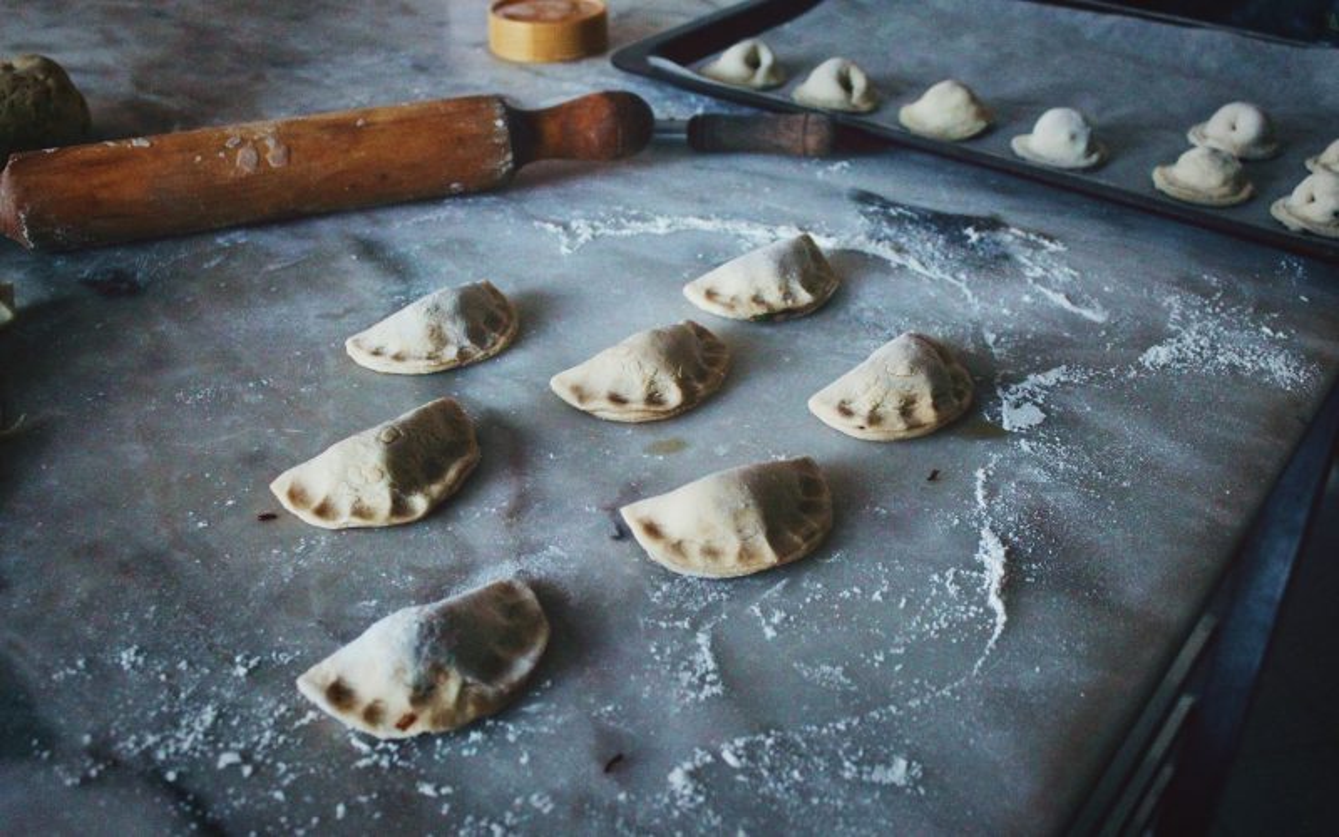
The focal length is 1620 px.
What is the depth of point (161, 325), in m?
0.784
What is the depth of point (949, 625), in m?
0.635
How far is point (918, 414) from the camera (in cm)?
72.0
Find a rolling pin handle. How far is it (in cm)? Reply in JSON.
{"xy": [583, 129], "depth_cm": 90.2}
